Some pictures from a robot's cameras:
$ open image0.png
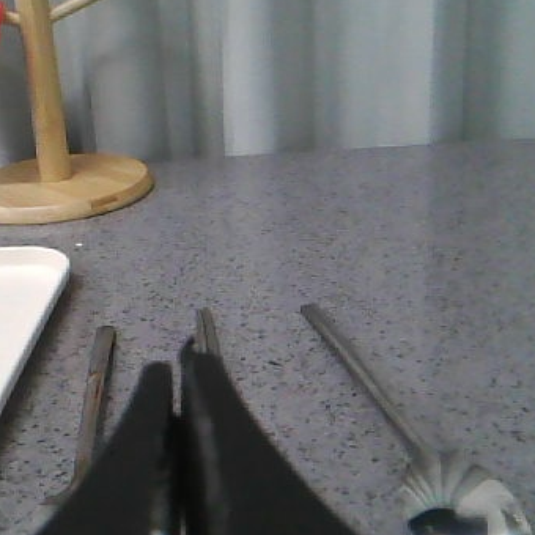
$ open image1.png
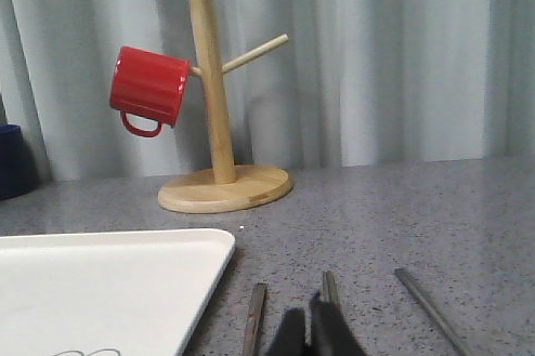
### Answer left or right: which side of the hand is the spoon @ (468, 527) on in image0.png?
right

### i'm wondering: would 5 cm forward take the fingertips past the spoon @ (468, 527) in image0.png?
no

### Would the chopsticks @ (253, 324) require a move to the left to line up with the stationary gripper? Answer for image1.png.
no

